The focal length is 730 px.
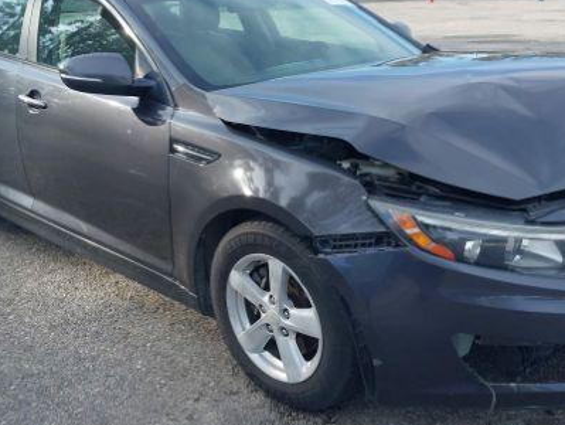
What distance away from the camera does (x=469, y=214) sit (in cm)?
228

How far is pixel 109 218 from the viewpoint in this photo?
3365mm

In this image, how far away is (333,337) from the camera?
8.14ft

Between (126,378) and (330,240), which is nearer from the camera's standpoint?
(330,240)

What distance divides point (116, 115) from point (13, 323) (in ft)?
3.92

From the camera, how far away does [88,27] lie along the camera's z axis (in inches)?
139

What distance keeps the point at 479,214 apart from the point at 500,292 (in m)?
0.25

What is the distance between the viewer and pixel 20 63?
3.87m

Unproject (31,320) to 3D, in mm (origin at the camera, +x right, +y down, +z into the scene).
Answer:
(-1233, 532, 3600)

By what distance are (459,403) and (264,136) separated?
45.1 inches

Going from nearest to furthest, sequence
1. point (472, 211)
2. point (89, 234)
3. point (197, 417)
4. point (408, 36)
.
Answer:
point (472, 211) < point (197, 417) < point (89, 234) < point (408, 36)

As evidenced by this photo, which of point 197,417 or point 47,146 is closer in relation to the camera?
point 197,417

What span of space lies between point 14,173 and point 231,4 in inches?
59.4

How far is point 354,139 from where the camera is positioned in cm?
238

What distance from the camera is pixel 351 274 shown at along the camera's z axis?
7.77 ft

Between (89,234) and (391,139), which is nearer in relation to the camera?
(391,139)

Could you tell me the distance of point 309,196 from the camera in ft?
8.05

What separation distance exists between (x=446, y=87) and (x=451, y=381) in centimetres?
108

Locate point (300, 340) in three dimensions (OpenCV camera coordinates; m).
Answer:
(0.07, 0.48, 2.71)

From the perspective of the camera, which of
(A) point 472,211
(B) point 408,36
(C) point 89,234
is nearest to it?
(A) point 472,211

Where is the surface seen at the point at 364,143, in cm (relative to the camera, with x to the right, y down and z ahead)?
(27, -22, 236)

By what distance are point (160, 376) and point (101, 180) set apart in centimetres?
93

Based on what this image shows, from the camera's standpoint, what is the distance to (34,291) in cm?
392
